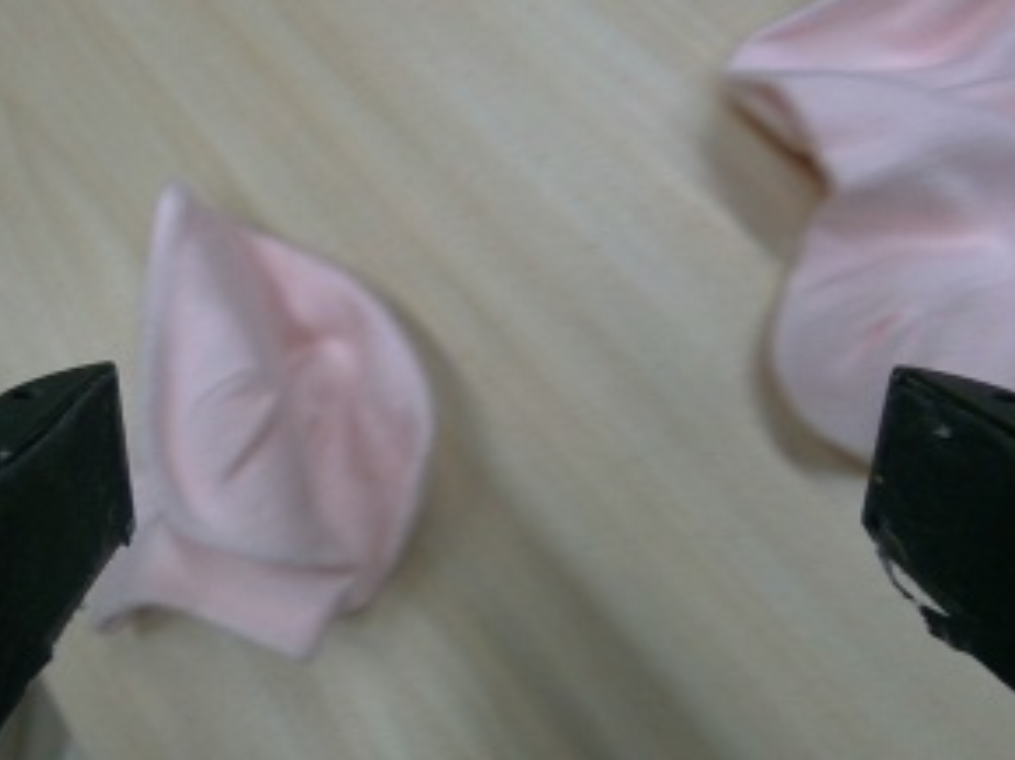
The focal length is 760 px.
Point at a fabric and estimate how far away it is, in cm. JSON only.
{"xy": [281, 425], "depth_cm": 15.4}
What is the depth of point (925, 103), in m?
0.182
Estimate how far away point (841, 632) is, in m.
0.154
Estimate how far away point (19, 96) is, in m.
0.225
